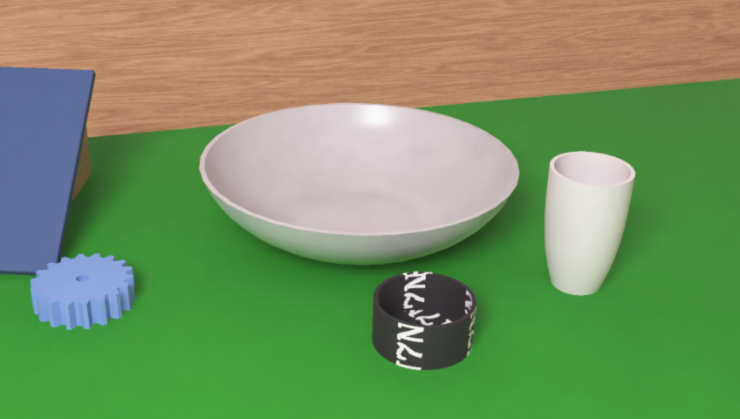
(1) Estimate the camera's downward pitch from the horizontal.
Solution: Roughly 27 deg.
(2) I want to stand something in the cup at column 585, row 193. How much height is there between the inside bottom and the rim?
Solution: Roughly 6.8 centimetres.
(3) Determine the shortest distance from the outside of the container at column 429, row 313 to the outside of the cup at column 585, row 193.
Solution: Roughly 6.4 centimetres.
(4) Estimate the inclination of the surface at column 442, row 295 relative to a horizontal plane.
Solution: Roughly 90 deg.
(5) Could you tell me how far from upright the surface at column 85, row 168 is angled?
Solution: Roughly 0 deg.
